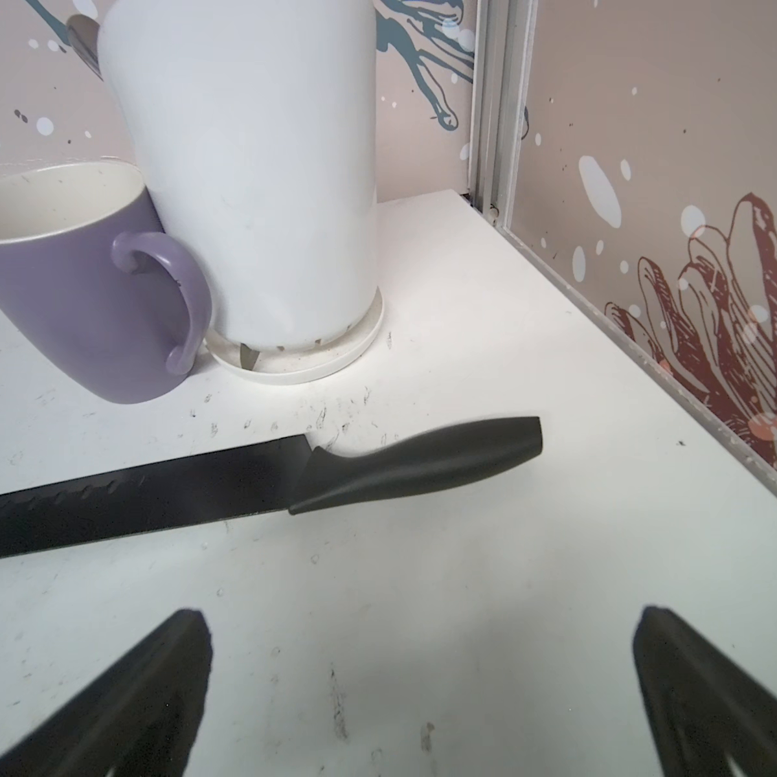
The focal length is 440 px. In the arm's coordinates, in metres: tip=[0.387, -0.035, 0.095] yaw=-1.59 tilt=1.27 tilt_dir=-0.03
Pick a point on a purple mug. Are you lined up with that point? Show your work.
Purple mug: at (82, 290)
Where the gripper would land if it went straight down: (415, 730)
Offset right in the picture ≈ -0.156 m
Offset up in the picture ≈ 0.138 m
Picture right, in the arm's axes = (cos(yaw), sin(yaw)) = (cos(-1.59), sin(-1.59)) = (-0.019, -1.000)
Picture up, in the arm's axes = (-sin(yaw), cos(yaw)) = (1.000, -0.019)
Move = offset right × picture right + offset up × picture up = -0.156 × (-0.019, -1.000) + 0.138 × (1.000, -0.019) = (0.141, 0.153) m
New position = tip + move = (0.387, -0.035) + (0.141, 0.153) = (0.528, 0.118) m
Distance to move = √(0.141² + 0.153²) = 0.208 m
Lined up (within 0.02 m)? 0.208 ≥ 0.02, so no
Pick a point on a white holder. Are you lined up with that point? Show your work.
White holder: at (256, 168)
Where the gripper would land if it went straight down: (415, 730)
Offset right in the picture ≈ -0.072 m
Offset up in the picture ≈ 0.161 m
Picture right, in the arm's axes = (cos(yaw), sin(yaw)) = (cos(-1.59), sin(-1.59)) = (-0.019, -1.000)
Picture up, in the arm's axes = (-sin(yaw), cos(yaw)) = (1.000, -0.019)
Move = offset right × picture right + offset up × picture up = -0.072 × (-0.019, -1.000) + 0.161 × (1.000, -0.019) = (0.162, 0.069) m
New position = tip + move = (0.387, -0.035) + (0.162, 0.069) = (0.549, 0.034) m
Distance to move = √(0.162² + 0.069²) = 0.176 m
Lined up (within 0.02 m)? 0.176 ≥ 0.02, so no
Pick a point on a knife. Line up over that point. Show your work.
Knife: at (202, 491)
Where the gripper would land if it went straight down: (415, 730)
Offset right in the picture ≈ -0.107 m
Offset up in the picture ≈ 0.089 m
Picture right, in the arm's axes = (cos(yaw), sin(yaw)) = (cos(-1.59), sin(-1.59)) = (-0.019, -1.000)
Picture up, in the arm's axes = (-sin(yaw), cos(yaw)) = (1.000, -0.019)
Move = offset right × picture right + offset up × picture up = -0.107 × (-0.019, -1.000) + 0.089 × (1.000, -0.019) = (0.091, 0.105) m
New position = tip + move = (0.387, -0.035) + (0.091, 0.105) = (0.478, 0.070) m
Distance to move = √(0.091² + 0.105²) = 0.139 m
Lined up before moving (within 0.02 m)? 0.139 ≥ 0.02, so no
